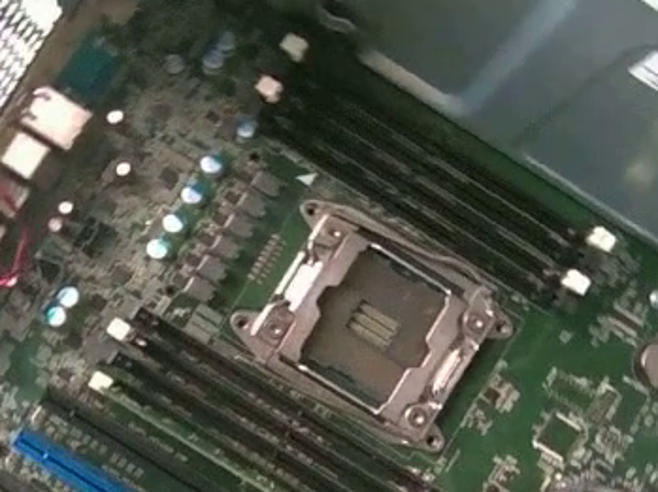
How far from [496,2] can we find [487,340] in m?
0.140

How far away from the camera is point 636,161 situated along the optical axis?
0.273 metres

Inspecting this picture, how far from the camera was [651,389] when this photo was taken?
1.050 feet

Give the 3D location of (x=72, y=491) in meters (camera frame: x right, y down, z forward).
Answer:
(-0.107, 0.102, 0.294)

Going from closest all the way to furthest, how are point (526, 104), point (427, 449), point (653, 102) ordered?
point (653, 102) < point (526, 104) < point (427, 449)

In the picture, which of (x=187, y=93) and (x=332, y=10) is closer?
(x=332, y=10)

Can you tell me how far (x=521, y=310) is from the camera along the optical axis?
31.9 cm

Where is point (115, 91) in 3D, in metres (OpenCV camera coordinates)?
(-0.090, -0.065, 0.316)

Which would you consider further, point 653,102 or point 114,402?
point 114,402

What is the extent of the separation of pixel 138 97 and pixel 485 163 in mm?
150

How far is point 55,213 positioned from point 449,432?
0.621 feet

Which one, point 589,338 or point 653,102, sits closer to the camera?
point 653,102

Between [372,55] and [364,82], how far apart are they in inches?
0.46

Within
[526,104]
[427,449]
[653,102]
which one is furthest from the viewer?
[427,449]

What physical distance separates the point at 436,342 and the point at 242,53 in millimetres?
147

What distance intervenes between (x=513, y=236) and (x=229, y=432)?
5.71 inches

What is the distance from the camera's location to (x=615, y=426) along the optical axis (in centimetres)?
31.7

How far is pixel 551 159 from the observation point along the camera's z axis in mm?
308

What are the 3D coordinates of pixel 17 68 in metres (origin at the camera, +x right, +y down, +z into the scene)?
(-0.113, -0.064, 0.270)

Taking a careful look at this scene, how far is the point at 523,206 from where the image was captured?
1.051 feet

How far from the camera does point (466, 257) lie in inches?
12.47

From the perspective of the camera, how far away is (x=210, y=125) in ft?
1.042

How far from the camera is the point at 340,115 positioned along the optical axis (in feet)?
1.051
